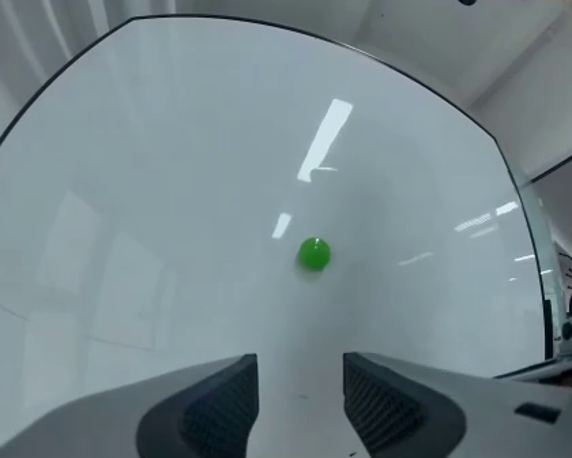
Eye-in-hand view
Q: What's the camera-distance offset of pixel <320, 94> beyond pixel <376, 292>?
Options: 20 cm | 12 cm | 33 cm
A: 12 cm
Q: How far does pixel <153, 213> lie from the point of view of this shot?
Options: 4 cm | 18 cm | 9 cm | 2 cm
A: 18 cm
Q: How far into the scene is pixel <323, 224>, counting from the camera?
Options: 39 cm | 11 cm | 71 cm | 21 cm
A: 21 cm
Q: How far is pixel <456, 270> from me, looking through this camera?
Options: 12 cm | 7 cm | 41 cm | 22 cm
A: 22 cm
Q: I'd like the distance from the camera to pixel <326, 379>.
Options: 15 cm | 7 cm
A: 15 cm
